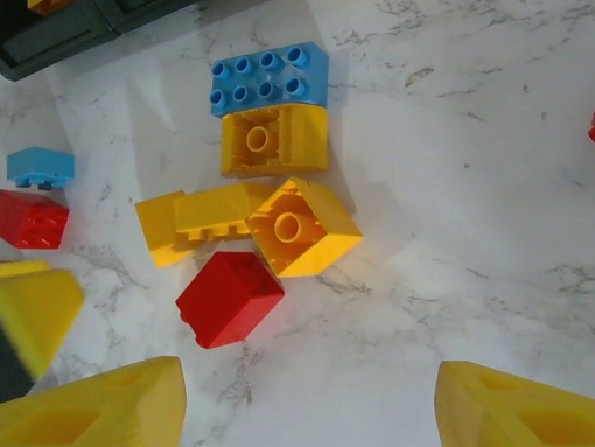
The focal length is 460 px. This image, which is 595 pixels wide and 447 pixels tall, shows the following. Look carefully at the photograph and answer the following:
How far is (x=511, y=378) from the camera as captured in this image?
0.081 m

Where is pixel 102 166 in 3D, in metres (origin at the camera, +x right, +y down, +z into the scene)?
(-0.139, -0.041, 0.327)

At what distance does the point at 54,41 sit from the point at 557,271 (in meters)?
0.334

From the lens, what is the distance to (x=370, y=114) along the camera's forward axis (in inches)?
8.98

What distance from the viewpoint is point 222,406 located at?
260mm

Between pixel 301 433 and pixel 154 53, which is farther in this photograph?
pixel 154 53

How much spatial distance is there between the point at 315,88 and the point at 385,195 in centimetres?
6.4

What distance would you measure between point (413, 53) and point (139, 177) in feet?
0.629

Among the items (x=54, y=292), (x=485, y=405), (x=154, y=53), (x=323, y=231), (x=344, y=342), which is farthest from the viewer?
(x=154, y=53)

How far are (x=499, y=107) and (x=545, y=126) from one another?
21mm

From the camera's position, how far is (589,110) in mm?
181

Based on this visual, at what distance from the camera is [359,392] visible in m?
0.221

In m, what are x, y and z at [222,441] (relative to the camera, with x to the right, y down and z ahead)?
(-0.042, 0.121, 0.259)

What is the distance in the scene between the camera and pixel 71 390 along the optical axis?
77 millimetres

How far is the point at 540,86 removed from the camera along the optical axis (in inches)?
7.49

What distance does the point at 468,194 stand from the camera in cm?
20.2

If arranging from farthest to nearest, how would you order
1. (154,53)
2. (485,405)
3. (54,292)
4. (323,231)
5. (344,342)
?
1. (154,53)
2. (344,342)
3. (323,231)
4. (54,292)
5. (485,405)

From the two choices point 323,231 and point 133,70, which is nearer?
point 323,231

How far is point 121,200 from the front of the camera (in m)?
0.314

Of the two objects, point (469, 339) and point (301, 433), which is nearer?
point (469, 339)

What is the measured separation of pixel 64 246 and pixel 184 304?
15.5cm

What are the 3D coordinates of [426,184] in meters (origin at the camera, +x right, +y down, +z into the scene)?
(0.060, -0.018, 0.212)

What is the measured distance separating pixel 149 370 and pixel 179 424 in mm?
15
